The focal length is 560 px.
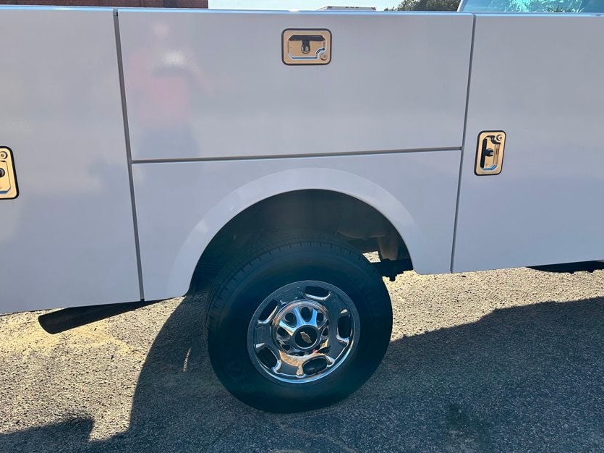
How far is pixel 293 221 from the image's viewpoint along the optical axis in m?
2.77

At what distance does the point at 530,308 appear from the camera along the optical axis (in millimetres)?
4003

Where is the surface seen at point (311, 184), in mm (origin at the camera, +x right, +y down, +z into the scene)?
(40, -180, 2429)

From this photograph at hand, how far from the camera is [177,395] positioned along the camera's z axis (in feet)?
9.75

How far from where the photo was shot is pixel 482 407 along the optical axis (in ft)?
9.47

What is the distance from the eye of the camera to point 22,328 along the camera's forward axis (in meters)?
3.62

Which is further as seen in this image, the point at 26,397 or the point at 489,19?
the point at 26,397

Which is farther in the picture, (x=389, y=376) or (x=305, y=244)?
(x=389, y=376)

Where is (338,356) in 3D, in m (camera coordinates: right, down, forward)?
(0.18, 0.63, 2.75)

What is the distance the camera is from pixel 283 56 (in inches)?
88.6

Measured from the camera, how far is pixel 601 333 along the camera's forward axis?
3631 mm

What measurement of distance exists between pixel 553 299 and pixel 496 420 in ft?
5.47

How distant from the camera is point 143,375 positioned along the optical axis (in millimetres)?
3141

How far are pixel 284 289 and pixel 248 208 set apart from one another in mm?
419

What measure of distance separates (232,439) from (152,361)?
880mm

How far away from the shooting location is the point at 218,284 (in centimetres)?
252

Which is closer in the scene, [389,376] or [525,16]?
[525,16]

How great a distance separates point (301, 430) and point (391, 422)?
44 cm

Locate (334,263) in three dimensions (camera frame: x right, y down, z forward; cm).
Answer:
(15, 17, 256)

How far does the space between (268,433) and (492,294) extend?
89.8 inches

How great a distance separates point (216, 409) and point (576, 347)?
7.20 ft
